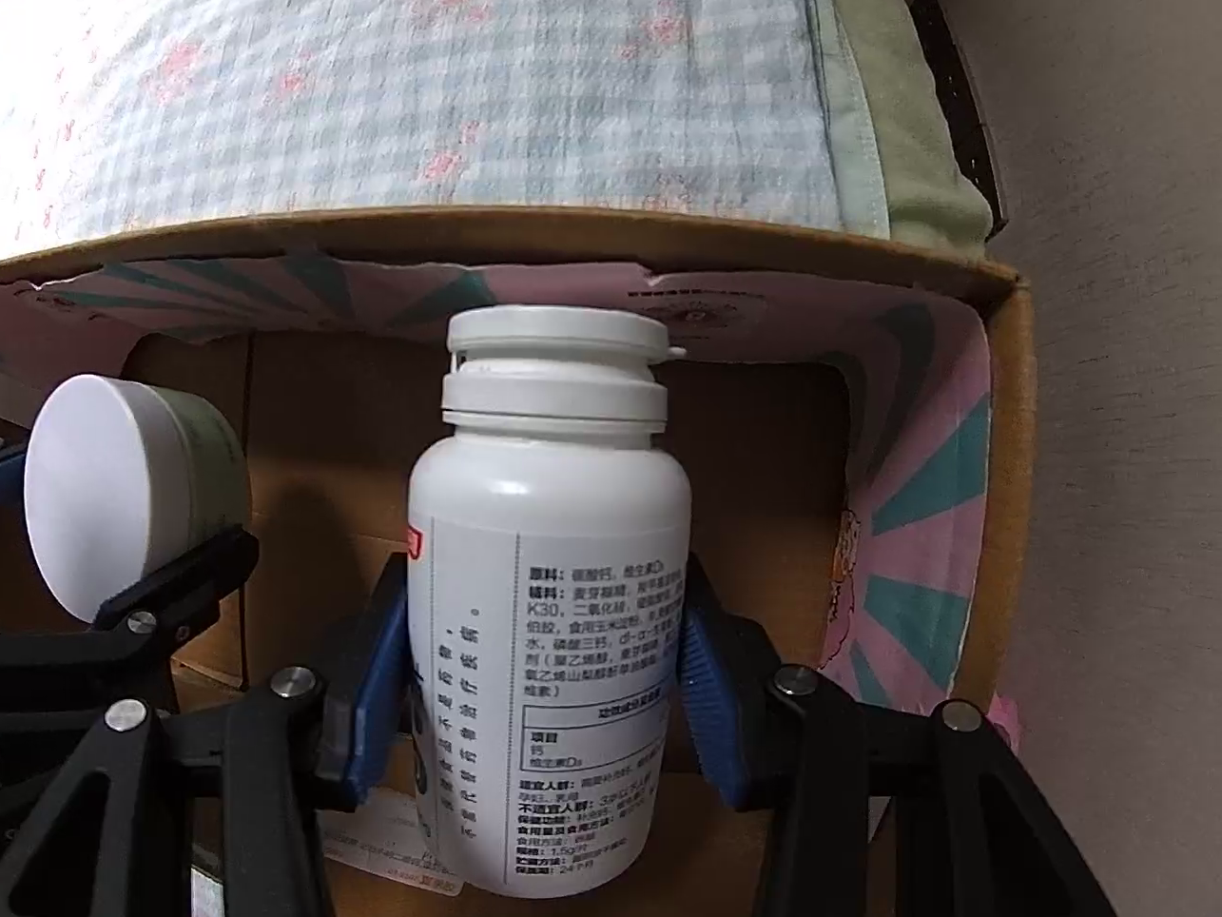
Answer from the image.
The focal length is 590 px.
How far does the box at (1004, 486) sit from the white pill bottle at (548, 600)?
About 80 millimeters.
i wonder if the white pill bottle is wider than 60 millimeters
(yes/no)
No.
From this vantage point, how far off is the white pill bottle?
About 85 millimeters.
